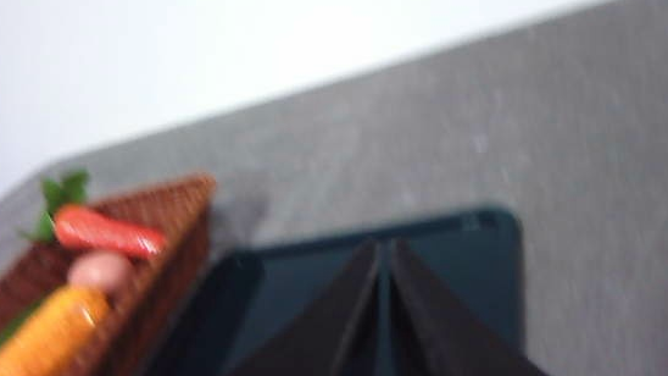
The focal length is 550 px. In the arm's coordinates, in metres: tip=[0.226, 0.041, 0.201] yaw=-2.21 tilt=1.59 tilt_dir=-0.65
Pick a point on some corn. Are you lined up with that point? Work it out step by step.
Corn: at (38, 350)
Going straight down, the gripper lands: below the image
Error right in the image: about -0.313 m
Error up in the image: about 0.212 m
Image right, in the arm's axes = (cos(yaw), sin(yaw)) = (cos(-2.21), sin(-2.21)) = (-0.597, -0.803)
Image up, in the arm's axes = (-sin(yaw), cos(yaw)) = (0.803, -0.597)
Move = error right * image right + error up * image up = -0.313 * (-0.597, -0.803) + 0.212 * (0.803, -0.597) = (0.357, 0.125) m
Target = tip + move = (0.226, 0.041) + (0.357, 0.125) = (0.583, 0.166) m
Length of the move = sqrt(0.357^2 + 0.125^2) = 0.378 m
Lined up (within 0.02 m)? 0.378 >= 0.02, so no
